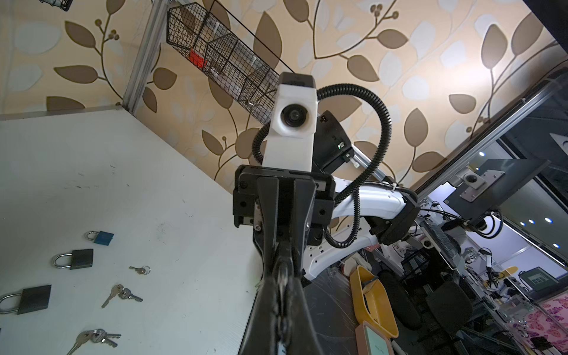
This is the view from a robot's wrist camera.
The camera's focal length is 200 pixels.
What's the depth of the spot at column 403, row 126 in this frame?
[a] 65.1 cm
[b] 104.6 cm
[a] 65.1 cm
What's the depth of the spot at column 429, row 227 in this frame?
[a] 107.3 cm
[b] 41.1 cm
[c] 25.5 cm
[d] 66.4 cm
[d] 66.4 cm
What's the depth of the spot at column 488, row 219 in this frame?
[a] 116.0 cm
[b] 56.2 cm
[b] 56.2 cm
